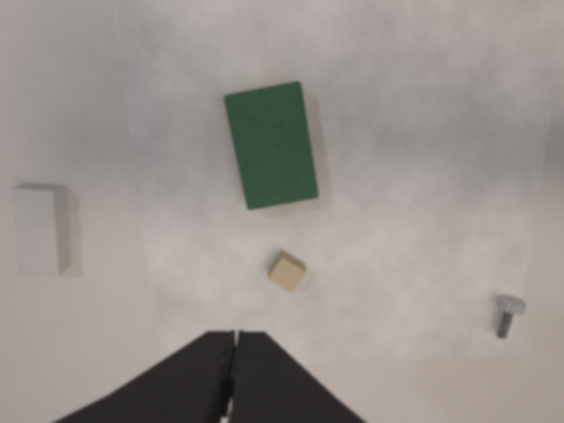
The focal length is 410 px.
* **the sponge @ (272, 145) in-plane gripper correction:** 0.7 centimetres right, 2.8 centimetres up
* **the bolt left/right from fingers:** 22.9 centimetres right
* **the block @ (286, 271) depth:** 36.6 centimetres
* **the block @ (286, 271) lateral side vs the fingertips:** right
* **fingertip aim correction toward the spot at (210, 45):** 4.4 centimetres left, 10.5 centimetres up
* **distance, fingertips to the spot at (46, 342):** 38.1 centimetres
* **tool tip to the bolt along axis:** 24.3 centimetres
